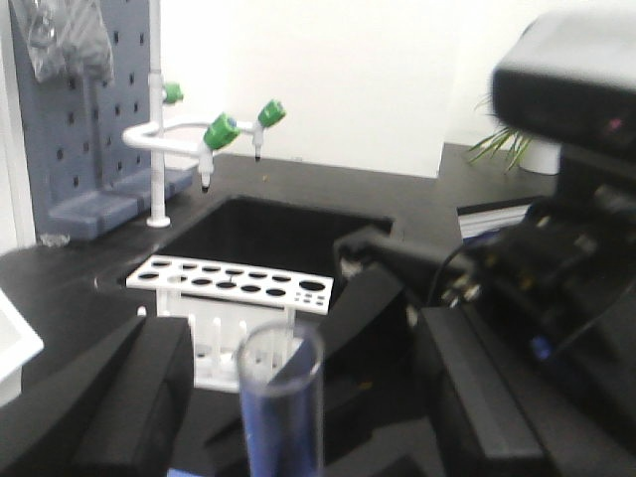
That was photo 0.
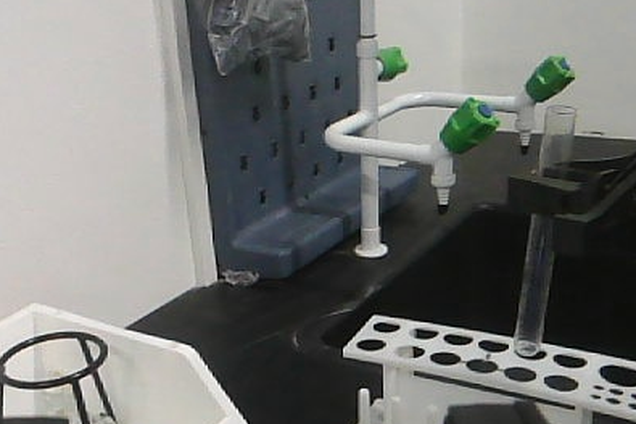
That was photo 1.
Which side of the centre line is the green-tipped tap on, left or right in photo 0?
Left
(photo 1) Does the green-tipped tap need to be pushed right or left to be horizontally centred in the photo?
Left
